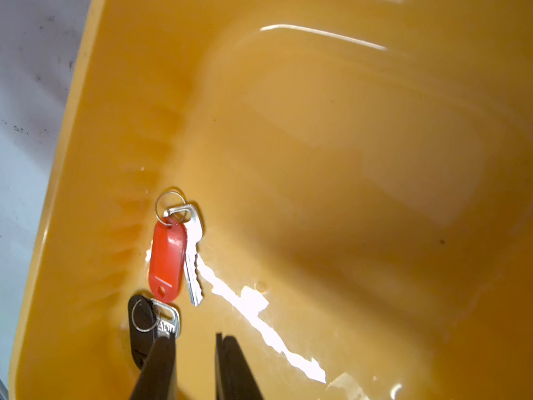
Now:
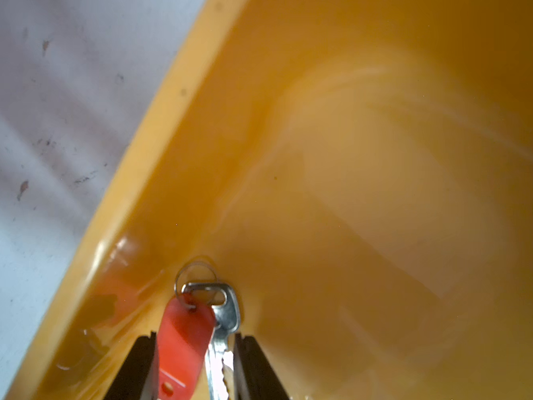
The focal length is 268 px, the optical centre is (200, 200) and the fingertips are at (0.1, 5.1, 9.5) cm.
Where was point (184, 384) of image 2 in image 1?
[171, 285]
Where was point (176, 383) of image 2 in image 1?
[166, 285]
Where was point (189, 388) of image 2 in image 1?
[175, 288]
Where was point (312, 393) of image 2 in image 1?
[260, 280]
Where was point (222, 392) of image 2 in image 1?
[197, 288]
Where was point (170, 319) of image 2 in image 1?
[158, 238]
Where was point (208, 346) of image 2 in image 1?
[184, 254]
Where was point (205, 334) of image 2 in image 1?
[181, 245]
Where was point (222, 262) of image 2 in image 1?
[187, 187]
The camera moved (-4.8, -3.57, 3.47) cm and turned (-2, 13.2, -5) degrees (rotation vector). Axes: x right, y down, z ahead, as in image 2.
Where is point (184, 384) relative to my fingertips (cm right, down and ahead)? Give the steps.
Match in image 1: (171, 285)
Lens distortion: small
With the camera's turn undone = (171, 285) rotated by (2, -13.2, 5) degrees = (99, 274)
Shift in y = 274 - 384 = -110 px
Pixels from centre = 274 - 200 = 74 px
Depth = (focal length * move down - pixels from centre * move ahead) / shift = (268 * (-3.57) - 74 * 3.47) / (-110) = (-956.76 - 256.78) / (-110) = -1213.54 / (-110) = 11.0 cm
Right of the camera: about -0.7 cm
Down from the camera: about 7.1 cm
Offset = (right, down, depth) - fingertips = (-0.7, 7.1, 11.0) - (0.1, 5.1, 9.5) = (-0.8, 2.0, 1.5) cm
Between the fingers? no
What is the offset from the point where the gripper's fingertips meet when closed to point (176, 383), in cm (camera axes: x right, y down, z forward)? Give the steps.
Match in image 1: (166, 285)
Lens distortion: small
With the camera's turn undone = (166, 285) rotated by (2, -13.2, 5) degrees = (93, 273)
Shift in y = 273 - 383 = -110 px
Pixels from centre = 273 - 200 = 73 px
Depth = (focal length * move down - pixels from centre * move ahead) / shift = (268 * (-3.57) - 73 * 3.47) / (-110) = (-956.76 - 253.31) / (-110) = -1210.07 / (-110) = 11.0 cm
Right of the camera: about -1.0 cm
Down from the camera: about 7.0 cm
Offset = (right, down, depth) - fingertips = (-1.0, 7.0, 11.0) - (0.1, 5.1, 9.5) = (-1.1, 1.9, 1.5) cm
Between the fingers? no
